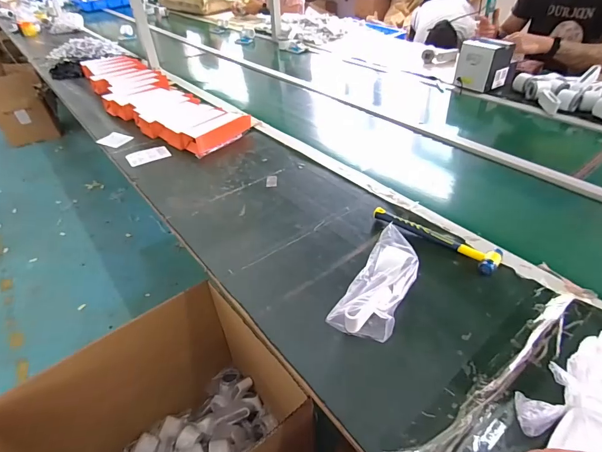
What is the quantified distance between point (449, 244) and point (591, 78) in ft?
3.004

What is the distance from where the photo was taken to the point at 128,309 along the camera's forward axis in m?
1.554

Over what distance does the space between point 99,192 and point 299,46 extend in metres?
1.488

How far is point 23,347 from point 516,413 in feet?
6.067

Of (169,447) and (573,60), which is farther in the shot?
(573,60)

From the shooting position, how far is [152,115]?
1.079 meters

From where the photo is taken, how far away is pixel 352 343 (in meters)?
0.541

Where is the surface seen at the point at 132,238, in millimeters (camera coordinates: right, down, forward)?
(-900, 66, 1936)

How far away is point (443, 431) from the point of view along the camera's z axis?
439 millimetres

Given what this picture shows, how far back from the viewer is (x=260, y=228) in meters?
0.755

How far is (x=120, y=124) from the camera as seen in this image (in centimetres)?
120.6

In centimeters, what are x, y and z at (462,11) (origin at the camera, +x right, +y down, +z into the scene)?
(90.0, -119.2, 201.7)

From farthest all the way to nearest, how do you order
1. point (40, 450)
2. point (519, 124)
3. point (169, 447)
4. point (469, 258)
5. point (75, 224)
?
point (75, 224)
point (519, 124)
point (169, 447)
point (40, 450)
point (469, 258)

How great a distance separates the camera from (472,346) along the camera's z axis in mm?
526

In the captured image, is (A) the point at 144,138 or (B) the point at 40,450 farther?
(A) the point at 144,138

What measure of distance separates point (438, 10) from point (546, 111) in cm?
137.2

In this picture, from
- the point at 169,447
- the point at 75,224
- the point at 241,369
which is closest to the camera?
the point at 169,447

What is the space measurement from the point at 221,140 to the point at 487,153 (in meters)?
0.726

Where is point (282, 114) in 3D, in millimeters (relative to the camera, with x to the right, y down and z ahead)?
(-118, -709, 2309)

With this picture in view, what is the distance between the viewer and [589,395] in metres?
0.412

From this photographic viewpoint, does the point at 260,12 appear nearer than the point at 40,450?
No

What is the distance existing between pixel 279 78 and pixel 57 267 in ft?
5.207

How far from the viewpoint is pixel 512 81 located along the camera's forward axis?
4.204ft
